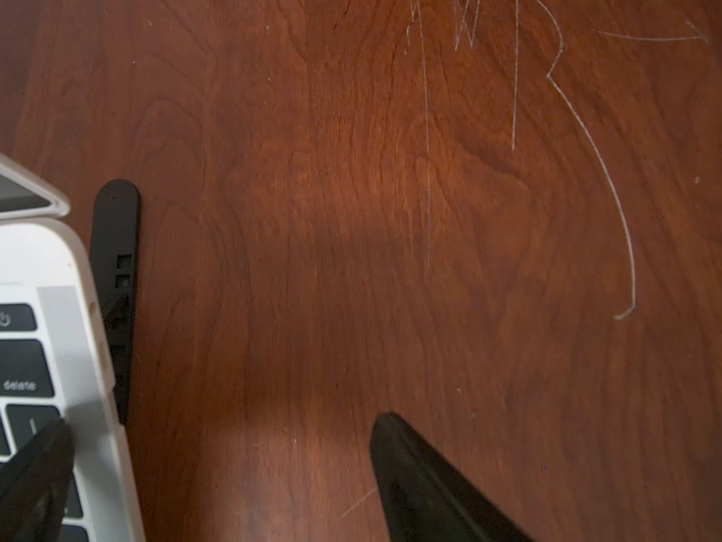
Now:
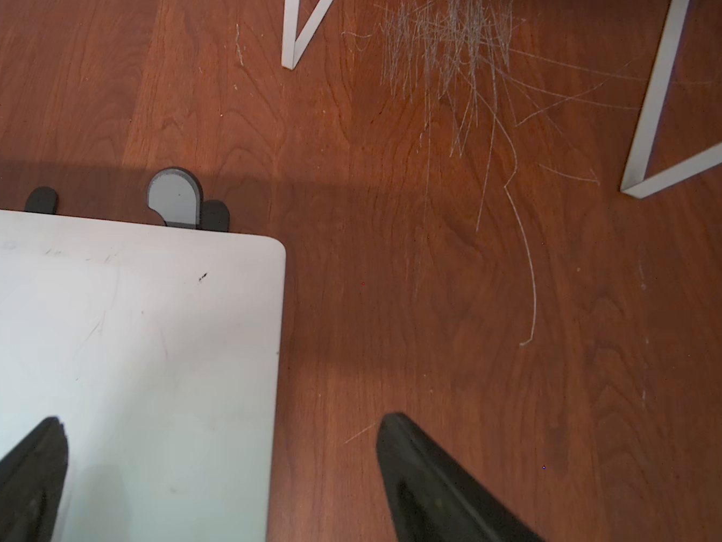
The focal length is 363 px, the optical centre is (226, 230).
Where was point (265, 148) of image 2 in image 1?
[192, 92]
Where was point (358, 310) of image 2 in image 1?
[341, 299]
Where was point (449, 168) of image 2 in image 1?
[457, 65]
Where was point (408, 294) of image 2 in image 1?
[417, 262]
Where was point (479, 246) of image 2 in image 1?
[520, 172]
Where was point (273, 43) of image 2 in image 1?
out of view
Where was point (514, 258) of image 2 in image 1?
[581, 180]
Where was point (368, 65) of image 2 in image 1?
out of view
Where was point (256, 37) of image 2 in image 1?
out of view
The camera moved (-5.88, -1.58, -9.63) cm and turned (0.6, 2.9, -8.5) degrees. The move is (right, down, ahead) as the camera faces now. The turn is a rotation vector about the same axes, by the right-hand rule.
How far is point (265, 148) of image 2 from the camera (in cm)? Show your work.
Match in image 1: (192, 92)
Lens distortion: small, but non-square pixels can throw off triangulation
Estimated depth ≈ 34.2 cm
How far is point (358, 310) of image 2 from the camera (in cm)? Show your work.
Match in image 1: (341, 299)
Lens distortion: small
Corrected for the turn = (341, 299) rotated by (-0.6, -2.9, 8.5) degrees = (310, 317)
Disparity in x = 310 - 358 = -48 px
Pixels from centre = 310 - 226 = 84 px
Depth = (focal length × move right - pixels from centre × move ahead) / disparity = (363 × (-5.88) - 84 × (-9.63)) / (-48) = (-2134.44 - (-808.92)) / (-48) = -1325.52 / (-48) = 27.6 cm
